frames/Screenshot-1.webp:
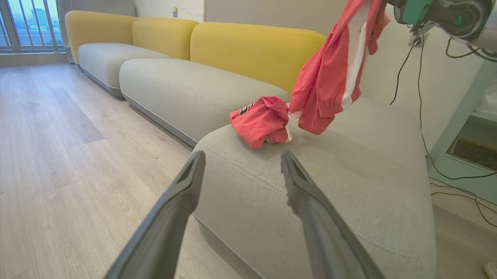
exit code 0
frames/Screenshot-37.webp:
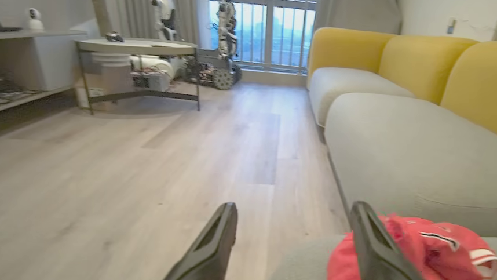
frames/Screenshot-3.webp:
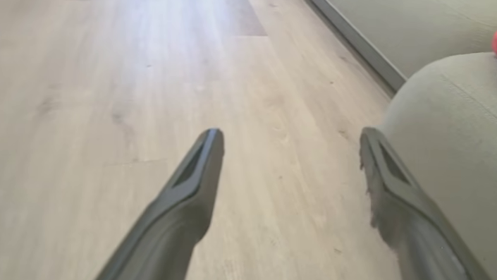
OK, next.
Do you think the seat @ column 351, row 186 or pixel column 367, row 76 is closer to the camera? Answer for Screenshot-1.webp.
The seat @ column 351, row 186 is closer to the camera.
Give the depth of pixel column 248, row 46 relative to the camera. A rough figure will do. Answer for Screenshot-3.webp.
It's about 4ft away.
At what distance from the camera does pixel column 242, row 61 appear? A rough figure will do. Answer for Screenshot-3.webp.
Somewhere near 4ft.
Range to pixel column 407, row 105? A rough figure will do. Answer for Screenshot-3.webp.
Around 2ft.
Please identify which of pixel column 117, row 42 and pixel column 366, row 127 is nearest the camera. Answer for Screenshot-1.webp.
Pixel column 366, row 127, it seems.
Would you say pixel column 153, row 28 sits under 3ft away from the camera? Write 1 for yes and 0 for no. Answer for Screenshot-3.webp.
0
